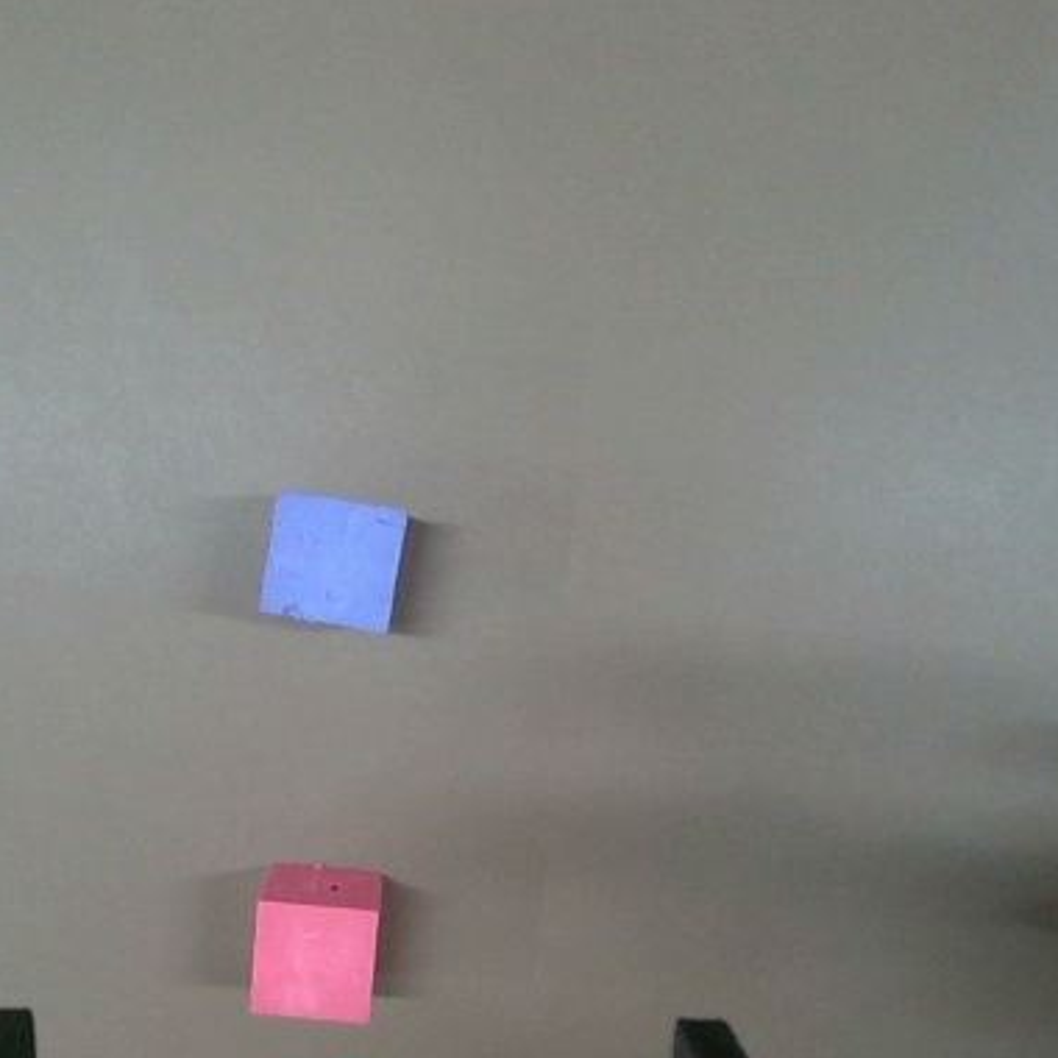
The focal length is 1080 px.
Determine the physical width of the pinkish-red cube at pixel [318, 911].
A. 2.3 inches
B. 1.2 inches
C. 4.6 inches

A

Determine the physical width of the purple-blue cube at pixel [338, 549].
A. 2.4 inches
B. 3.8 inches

A

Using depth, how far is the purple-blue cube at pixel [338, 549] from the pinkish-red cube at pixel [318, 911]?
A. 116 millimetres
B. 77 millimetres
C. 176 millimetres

C

